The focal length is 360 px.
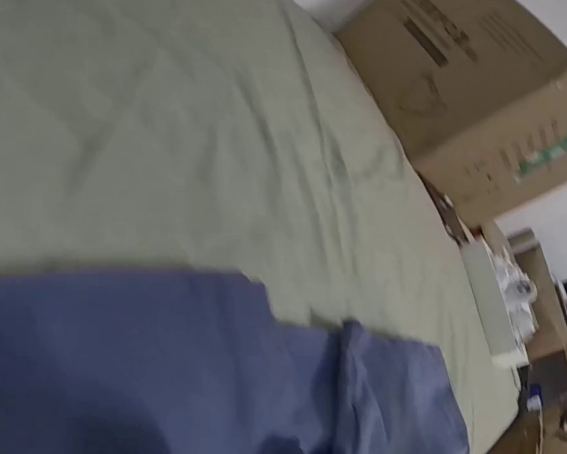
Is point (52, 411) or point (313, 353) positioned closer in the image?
point (52, 411)

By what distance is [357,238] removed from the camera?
1.193 ft

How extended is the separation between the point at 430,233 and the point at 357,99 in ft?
1.000

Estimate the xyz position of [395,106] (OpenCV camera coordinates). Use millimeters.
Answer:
(288, -312, 893)

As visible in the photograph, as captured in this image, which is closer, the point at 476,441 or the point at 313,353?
the point at 313,353

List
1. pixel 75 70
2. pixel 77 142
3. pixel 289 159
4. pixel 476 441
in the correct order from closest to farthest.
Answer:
pixel 77 142
pixel 75 70
pixel 289 159
pixel 476 441

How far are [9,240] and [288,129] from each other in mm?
299

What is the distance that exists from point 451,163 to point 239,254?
0.778 meters

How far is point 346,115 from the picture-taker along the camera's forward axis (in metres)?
0.582

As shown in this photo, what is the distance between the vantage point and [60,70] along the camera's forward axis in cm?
19.5

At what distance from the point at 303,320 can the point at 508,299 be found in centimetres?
75.3

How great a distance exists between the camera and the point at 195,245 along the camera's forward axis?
0.655ft

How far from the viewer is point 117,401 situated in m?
0.118

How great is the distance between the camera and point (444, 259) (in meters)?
0.644

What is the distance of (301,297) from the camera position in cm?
24.8

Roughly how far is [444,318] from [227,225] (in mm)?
395

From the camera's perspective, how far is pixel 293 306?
0.237m

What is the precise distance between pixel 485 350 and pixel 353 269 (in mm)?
515

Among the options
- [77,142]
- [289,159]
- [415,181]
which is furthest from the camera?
[415,181]

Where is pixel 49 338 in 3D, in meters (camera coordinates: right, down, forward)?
(-0.086, 0.038, 0.111)

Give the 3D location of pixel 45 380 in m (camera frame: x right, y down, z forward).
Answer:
(-0.085, 0.052, 0.103)

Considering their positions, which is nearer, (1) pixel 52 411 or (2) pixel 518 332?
(1) pixel 52 411

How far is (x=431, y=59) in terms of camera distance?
85.1cm
